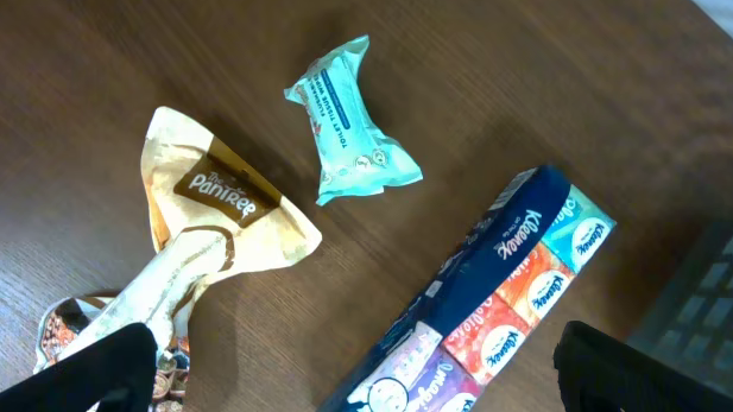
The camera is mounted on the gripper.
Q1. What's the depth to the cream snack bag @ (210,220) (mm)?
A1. 267 mm

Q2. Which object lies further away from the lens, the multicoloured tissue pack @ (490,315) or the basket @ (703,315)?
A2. the basket

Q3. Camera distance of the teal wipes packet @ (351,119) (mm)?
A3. 283 mm

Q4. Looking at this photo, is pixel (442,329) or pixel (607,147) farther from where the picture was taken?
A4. pixel (607,147)

